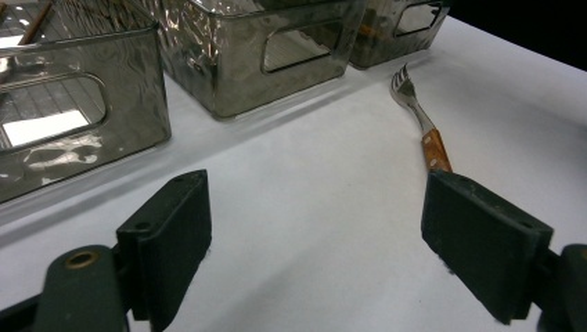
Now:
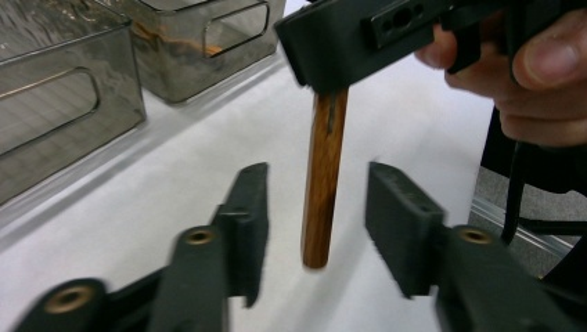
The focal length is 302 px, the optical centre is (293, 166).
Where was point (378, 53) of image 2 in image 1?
moved
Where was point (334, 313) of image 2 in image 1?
hidden
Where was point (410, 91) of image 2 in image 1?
[555, 94]
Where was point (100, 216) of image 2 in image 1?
[327, 123]
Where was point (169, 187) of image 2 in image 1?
[368, 117]
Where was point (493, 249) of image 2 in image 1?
on the gripper
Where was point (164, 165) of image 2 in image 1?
[361, 104]
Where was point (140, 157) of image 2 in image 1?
[344, 95]
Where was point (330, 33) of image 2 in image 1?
moved
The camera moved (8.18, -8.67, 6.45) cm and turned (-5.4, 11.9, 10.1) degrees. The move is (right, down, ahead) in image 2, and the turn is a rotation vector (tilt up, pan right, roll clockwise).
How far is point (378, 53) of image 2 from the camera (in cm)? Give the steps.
Same point in image 1: it moved, so can't triangulate
Depth ≈ 9.0 cm
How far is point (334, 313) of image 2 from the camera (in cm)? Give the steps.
Same point in image 1: hidden, so can't triangulate
Depth ≈ 16.4 cm
